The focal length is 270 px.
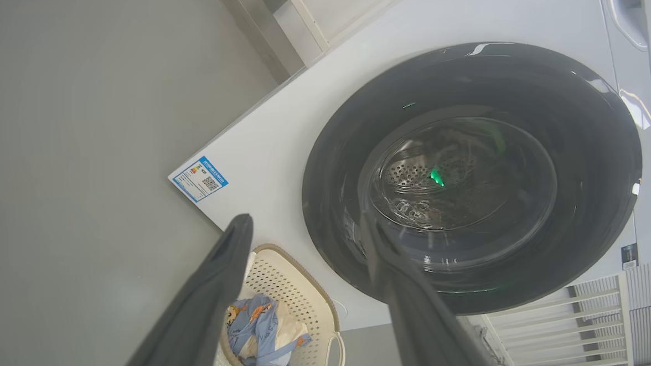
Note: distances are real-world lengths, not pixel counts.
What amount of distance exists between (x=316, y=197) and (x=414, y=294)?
0.373 metres

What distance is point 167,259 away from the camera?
0.468m

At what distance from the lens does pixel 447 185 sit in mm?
490

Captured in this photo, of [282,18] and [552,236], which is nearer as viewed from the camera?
[552,236]

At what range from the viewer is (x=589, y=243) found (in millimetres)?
403

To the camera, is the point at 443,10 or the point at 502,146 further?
the point at 502,146

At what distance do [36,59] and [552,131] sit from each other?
779 millimetres

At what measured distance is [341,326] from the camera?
708 mm

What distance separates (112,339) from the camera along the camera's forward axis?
0.357 meters

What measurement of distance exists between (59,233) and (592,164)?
0.719 metres

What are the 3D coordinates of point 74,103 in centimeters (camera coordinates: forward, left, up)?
(42.0, 42.1, 13.3)

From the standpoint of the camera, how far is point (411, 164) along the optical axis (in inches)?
18.65

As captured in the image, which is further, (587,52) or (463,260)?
(463,260)

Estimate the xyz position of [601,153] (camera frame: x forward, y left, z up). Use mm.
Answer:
(345, -351, 37)

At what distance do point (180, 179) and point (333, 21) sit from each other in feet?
2.504

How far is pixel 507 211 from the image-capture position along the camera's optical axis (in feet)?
1.575

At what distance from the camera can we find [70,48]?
1.443 feet

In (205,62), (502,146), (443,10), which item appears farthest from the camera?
(205,62)

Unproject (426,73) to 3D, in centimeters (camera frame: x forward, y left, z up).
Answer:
(32.0, -11.9, 12.9)

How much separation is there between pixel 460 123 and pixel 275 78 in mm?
683

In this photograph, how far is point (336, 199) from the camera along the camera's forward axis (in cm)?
44.6

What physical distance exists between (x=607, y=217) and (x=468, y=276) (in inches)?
8.75

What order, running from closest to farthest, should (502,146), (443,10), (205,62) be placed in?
(443,10) < (502,146) < (205,62)
